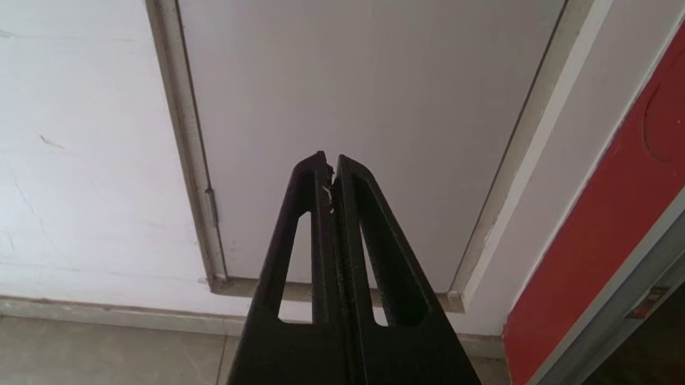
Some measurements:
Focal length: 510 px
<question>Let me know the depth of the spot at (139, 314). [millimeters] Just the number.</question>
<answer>1184</answer>
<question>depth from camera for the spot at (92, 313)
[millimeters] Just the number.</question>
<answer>1185</answer>
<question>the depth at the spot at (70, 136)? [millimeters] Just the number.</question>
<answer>803</answer>
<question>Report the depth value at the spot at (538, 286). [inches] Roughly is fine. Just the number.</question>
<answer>39</answer>
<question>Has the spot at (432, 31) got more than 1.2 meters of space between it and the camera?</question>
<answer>nope</answer>
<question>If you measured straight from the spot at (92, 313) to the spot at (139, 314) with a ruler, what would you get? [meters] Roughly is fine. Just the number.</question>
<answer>0.12</answer>
